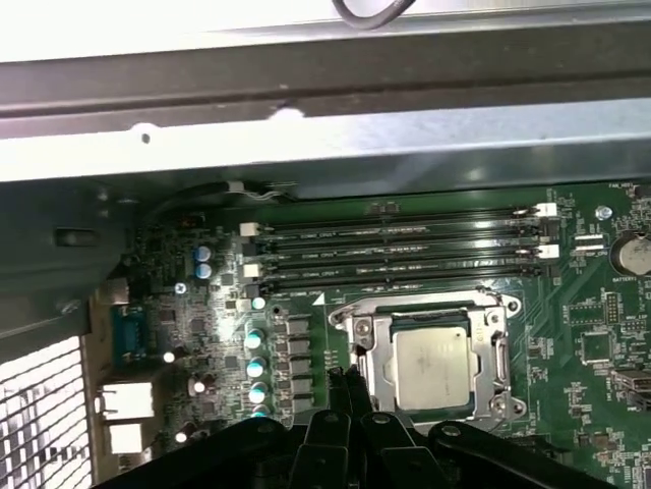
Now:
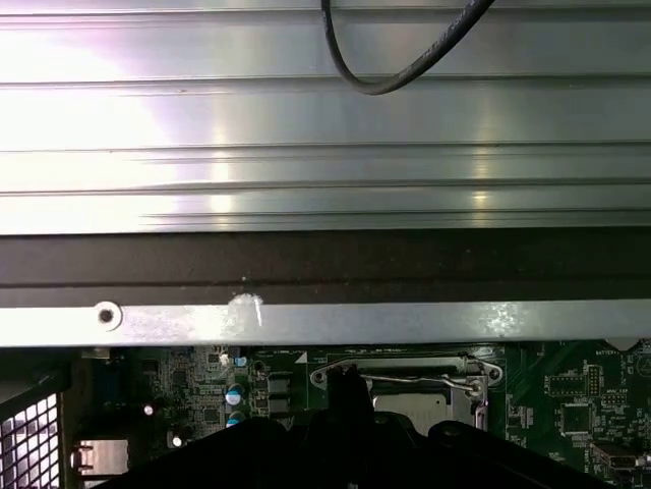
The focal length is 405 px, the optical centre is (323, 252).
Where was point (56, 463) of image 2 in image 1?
[82, 405]
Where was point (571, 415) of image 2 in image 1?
[591, 343]
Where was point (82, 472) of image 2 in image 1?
[107, 416]
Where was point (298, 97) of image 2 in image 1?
hidden
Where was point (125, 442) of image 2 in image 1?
[149, 385]
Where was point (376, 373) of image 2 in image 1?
[395, 310]
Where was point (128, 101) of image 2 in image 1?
hidden
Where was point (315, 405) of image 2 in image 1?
[334, 349]
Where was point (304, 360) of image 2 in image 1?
[322, 301]
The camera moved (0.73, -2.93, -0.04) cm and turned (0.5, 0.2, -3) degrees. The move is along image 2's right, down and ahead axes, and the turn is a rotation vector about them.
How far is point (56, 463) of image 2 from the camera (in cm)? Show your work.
Same point in image 1: (82, 405)
Lens distortion: small
Without the rotation = (82, 405) rotated by (-0.5, -0.2, 3) degrees = (71, 396)
Shift in y = 396 - 463 = -67 px
Pixels from centre = 396 - 252 = 144 px
Depth = (focal length * move down - pixels from centre * move ahead) / shift = (405 * (-2.93) - 144 * (-0.04)) / (-67) = (-1186.65 - (-5.76)) / (-67) = -1180.89 / (-67) = 17.6 cm
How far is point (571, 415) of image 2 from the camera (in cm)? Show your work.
Same point in image 1: (591, 343)
Lens distortion: small
Without the rotation = (591, 343) rotated by (-0.5, -0.2, 3) degrees = (584, 360)
Shift in y = 360 - 415 = -55 px
Pixels from centre = 360 - 252 = 108 px
Depth = (focal length * move down - pixels from centre * move ahead) / shift = (405 * (-2.93) - 108 * (-0.04)) / (-55) = (-1186.65 - (-4.32)) / (-55) = -1182.33 / (-55) = 21.5 cm
